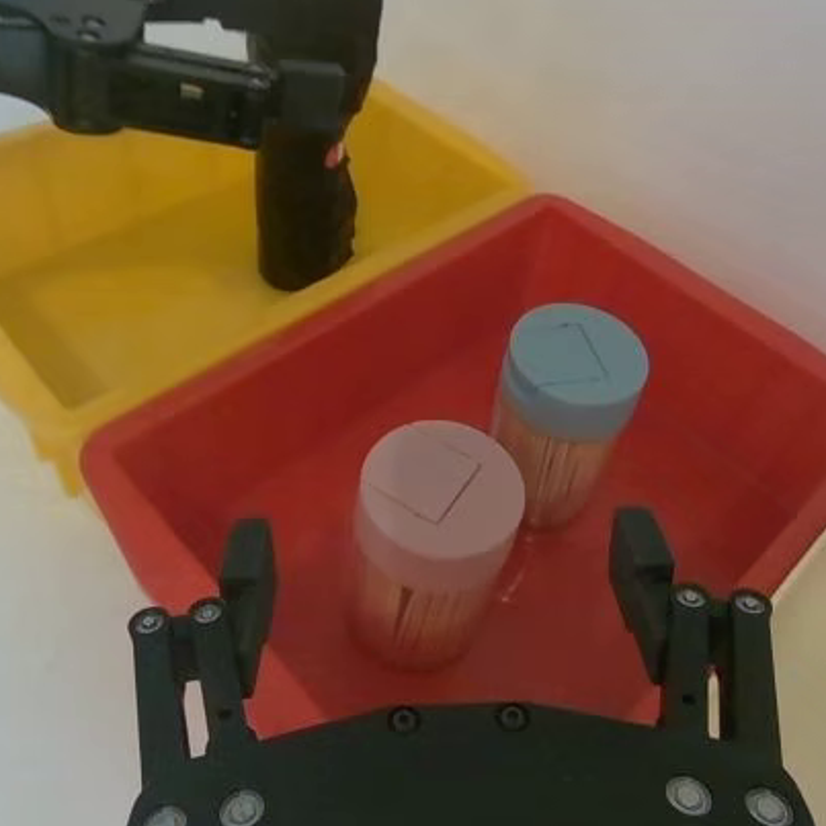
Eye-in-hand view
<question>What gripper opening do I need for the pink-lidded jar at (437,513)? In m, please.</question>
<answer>0.05 m</answer>
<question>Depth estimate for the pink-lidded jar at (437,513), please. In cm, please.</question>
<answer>24 cm</answer>
